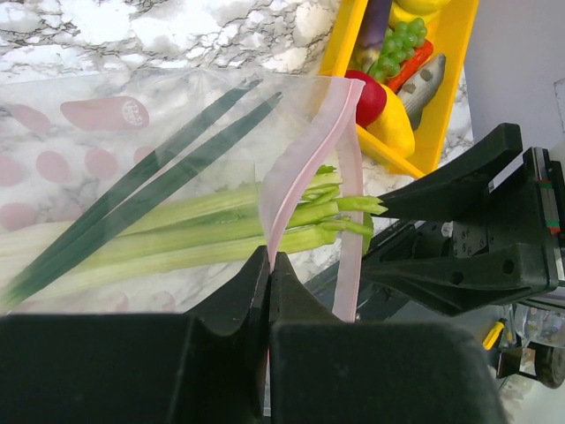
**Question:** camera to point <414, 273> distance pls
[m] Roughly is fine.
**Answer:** Somewhere near 0.22 meters.

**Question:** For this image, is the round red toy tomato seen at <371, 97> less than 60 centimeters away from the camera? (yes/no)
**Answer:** yes

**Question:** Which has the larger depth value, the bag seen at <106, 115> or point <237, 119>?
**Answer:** Point <237, 119> is the farther one.

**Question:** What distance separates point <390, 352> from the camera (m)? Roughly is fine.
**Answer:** Looks like 0.03 meters.

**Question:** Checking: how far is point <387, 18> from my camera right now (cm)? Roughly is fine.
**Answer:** Close to 47 centimeters.

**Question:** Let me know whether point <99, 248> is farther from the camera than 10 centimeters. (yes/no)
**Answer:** yes

